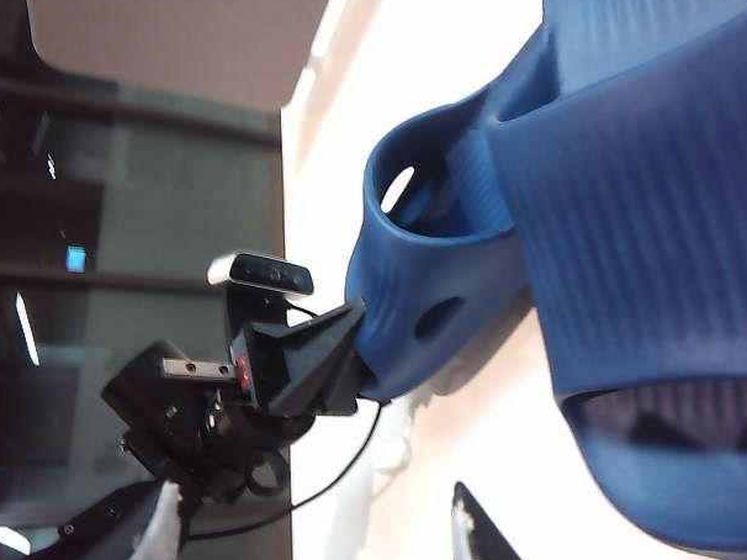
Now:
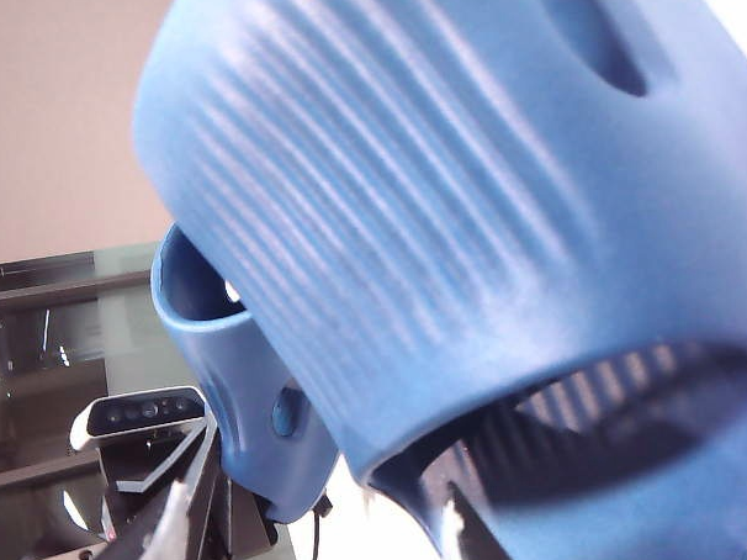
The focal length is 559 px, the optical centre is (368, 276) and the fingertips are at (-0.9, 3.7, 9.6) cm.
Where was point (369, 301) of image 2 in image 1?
[669, 295]
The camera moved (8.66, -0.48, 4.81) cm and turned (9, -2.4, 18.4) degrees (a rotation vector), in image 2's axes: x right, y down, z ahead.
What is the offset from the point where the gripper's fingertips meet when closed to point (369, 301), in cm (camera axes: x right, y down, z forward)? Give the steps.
In image 1: (669, 295)
Lens distortion: small
Corrected for the turn = (669, 295) rotated by (-9, 2.4, -18.4) degrees = (705, 281)
Disparity in x = 705 - 369 = 336 px
Pixels from centre = 705 - 368 = 337 px
Depth = (focal length * move right - pixels from centre * move ahead) / disparity = (559 * 8.66 - 337 * 4.81) / 336 = (4840.94 - 1620.97) / 336 = 3219.97 / 336 = 9.6 cm
Right of the camera = (x - centre x) * depth / focal length = (369 - 368) * 9.6 / 559 = 0.0 cm
Down from the camera = (y - centre y) * depth / focal length = (301 - 276) * 9.6 / 559 = 0.4 cm
From the fingertips = (right, down, depth) - fingertips = (0.0, 0.4, 9.6) - (-0.9, 3.7, 9.6) = (0.9, -3.3, 0.0) cm
Between the fingers? no
